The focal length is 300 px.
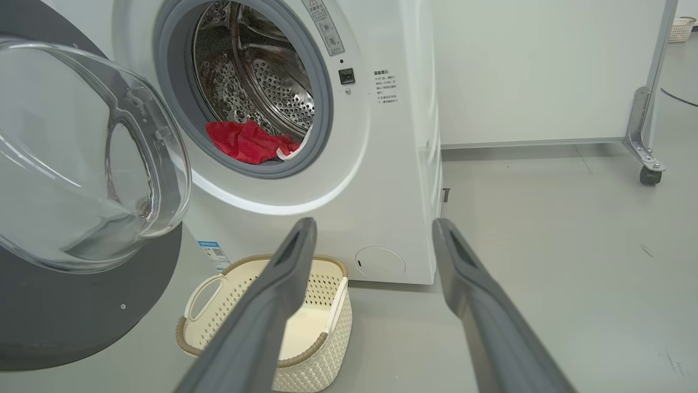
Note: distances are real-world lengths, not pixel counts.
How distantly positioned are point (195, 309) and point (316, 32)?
508mm

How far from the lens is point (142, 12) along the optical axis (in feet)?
1.634

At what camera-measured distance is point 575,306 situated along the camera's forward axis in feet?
1.665

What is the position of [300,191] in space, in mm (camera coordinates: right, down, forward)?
(-97, -10, 593)

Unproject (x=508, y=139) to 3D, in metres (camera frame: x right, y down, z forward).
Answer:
(0.515, -0.186, 0.959)

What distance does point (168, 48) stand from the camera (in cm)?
52.7

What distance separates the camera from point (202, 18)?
53.7 centimetres

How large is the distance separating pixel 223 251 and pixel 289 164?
33.5 cm

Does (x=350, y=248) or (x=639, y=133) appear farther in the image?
(x=639, y=133)

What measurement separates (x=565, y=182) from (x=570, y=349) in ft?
1.854

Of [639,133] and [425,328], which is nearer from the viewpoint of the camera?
[425,328]

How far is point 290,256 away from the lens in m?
0.091

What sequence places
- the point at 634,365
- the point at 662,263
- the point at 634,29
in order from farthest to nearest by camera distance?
the point at 634,29
the point at 662,263
the point at 634,365

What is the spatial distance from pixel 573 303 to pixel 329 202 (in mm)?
495

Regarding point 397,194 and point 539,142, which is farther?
point 539,142

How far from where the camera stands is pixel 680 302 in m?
0.456

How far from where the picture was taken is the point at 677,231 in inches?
23.23

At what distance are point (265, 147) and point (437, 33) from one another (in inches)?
23.68

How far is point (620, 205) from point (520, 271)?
36.0 centimetres

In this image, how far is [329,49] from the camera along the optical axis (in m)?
0.444

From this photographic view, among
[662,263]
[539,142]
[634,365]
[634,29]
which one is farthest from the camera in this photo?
[539,142]

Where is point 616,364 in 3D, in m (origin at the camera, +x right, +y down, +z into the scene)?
(0.410, 0.257, 0.403)

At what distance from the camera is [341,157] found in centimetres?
52.7
